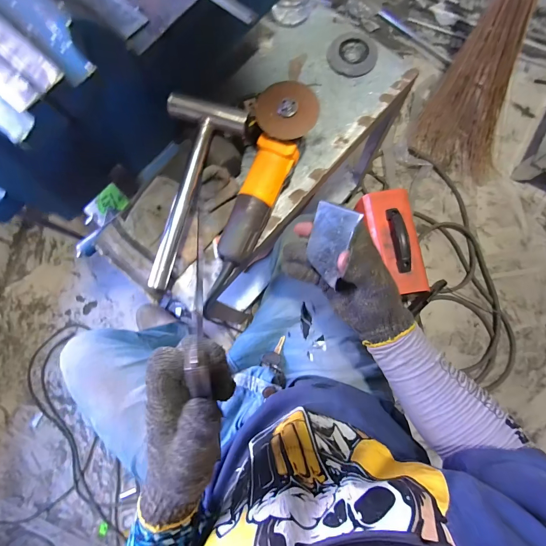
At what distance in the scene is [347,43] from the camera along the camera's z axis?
1.922 feet

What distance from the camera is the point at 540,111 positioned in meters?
1.131

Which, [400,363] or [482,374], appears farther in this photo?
[482,374]

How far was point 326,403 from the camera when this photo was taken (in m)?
0.413

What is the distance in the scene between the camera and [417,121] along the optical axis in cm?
112.9

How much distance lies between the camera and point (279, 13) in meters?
0.603

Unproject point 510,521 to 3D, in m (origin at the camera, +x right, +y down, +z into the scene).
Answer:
(0.158, 0.165, 0.199)

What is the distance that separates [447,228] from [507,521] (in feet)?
3.293

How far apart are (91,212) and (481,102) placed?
3.841ft

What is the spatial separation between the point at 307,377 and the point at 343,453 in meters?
0.137

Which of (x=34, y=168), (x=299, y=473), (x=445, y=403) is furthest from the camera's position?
(x=34, y=168)

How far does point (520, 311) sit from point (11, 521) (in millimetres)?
1737

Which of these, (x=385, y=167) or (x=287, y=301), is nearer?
(x=287, y=301)

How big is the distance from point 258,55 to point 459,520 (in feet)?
2.390

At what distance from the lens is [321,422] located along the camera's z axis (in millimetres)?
380

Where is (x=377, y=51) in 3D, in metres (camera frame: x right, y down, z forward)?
(0.195, -0.412, 0.571)

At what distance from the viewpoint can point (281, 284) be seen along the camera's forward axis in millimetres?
537

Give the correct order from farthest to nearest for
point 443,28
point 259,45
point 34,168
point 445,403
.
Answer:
point 443,28 > point 259,45 > point 34,168 > point 445,403

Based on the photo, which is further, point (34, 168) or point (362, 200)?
point (362, 200)

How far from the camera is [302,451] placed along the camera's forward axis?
0.326 meters

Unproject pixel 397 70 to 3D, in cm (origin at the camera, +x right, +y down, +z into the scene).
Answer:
(23.6, -38.4, 58.2)

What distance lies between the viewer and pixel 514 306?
1003mm

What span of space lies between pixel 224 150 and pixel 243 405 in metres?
0.403
